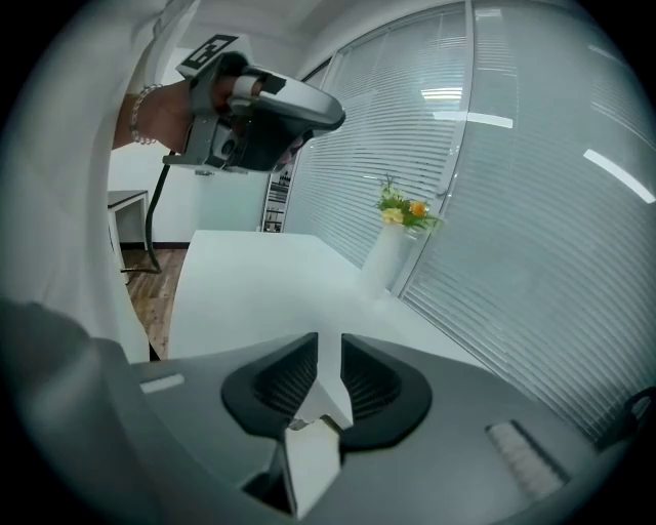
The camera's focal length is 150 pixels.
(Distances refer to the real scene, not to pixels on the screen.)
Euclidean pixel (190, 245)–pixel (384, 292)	72 centimetres
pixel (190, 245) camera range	45 centimetres
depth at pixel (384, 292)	53 centimetres
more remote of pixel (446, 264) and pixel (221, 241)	Pixel (221, 241)
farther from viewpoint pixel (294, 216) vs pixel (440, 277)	Pixel (294, 216)
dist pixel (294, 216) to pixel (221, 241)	67 centimetres
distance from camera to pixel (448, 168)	36 centimetres
